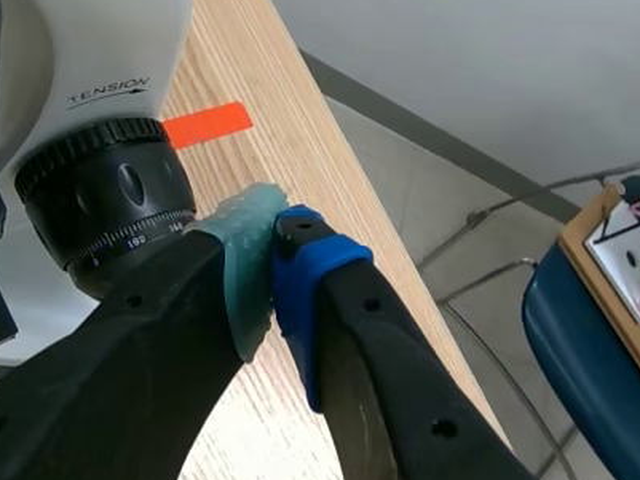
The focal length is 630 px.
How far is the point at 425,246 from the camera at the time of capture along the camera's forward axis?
1.46m

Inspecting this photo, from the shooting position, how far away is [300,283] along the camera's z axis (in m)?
0.11

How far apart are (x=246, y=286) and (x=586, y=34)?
117.3cm

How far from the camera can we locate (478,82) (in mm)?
1301

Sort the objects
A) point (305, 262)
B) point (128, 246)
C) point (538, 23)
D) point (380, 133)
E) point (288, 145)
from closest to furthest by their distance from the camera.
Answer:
point (305, 262), point (128, 246), point (288, 145), point (538, 23), point (380, 133)

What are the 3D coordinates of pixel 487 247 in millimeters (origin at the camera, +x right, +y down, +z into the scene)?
(417, 19, 1552)

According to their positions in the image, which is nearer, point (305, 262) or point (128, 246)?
point (305, 262)

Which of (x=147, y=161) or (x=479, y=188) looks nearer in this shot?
(x=147, y=161)

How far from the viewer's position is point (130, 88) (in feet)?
0.65

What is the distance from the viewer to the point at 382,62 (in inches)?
52.94

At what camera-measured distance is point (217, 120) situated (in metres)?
0.41

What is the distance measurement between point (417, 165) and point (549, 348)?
0.71 metres

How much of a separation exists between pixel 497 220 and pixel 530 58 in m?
0.50

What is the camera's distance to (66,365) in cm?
7.5

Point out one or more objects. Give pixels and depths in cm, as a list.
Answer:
- knob (114, 211): 20.4 cm
- blue chair (610, 381): 92.1 cm

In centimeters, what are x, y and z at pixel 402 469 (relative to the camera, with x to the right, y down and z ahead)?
(0.8, 2.3, 6.3)

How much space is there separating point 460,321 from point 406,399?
1.41 m

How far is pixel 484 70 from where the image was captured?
4.158 feet
